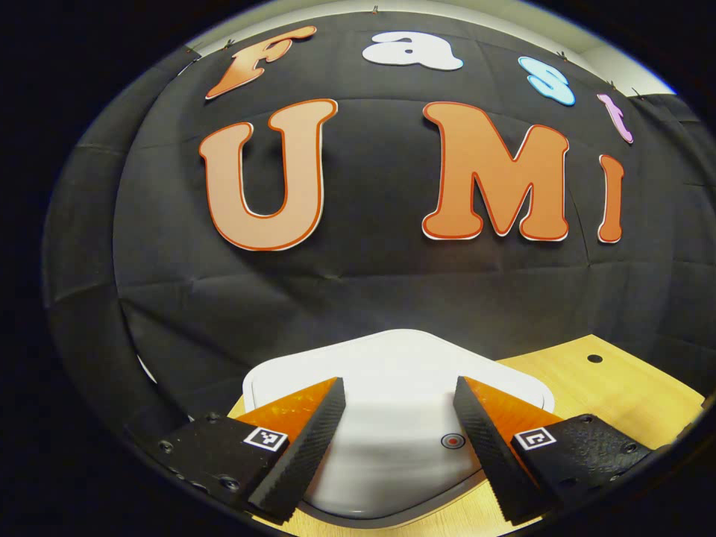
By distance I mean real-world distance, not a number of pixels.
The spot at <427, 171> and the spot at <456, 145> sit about 8.6 cm from each other.
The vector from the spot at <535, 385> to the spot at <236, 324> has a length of 58.3 cm.
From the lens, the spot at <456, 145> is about 36.0 cm away.
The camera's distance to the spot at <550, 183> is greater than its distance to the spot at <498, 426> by 29.7 cm.
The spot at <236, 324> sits 51.1 cm from the camera.
